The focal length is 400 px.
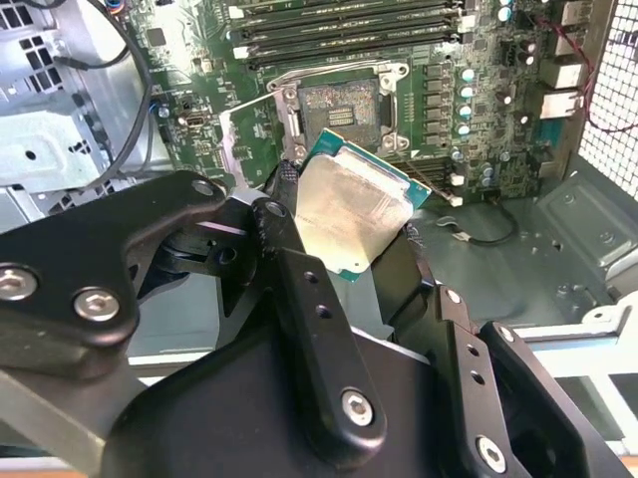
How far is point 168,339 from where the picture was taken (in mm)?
253

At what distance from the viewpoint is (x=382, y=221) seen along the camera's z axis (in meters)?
0.14

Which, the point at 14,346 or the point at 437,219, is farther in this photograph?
the point at 437,219

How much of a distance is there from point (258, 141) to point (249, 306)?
240 mm

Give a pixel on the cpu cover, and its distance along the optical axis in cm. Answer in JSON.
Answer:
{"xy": [244, 139], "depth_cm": 31.4}

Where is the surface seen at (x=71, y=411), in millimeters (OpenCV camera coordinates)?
(-34, 24, 54)

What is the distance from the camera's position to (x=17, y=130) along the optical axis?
0.23m

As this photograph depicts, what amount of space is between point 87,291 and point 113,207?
25 millimetres

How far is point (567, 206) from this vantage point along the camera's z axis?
26.3 centimetres

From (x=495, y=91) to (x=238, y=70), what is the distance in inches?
7.39

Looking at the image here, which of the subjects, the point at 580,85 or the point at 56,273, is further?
the point at 580,85

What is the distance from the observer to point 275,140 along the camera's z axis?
1.030 ft

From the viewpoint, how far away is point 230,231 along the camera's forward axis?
0.10 meters

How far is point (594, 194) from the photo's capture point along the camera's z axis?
9.97 inches

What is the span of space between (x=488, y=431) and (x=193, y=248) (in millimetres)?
77

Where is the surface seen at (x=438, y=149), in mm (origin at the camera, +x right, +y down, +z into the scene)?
(97, -70, 315)

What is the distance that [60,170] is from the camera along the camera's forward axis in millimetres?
242

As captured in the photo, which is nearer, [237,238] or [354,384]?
[354,384]
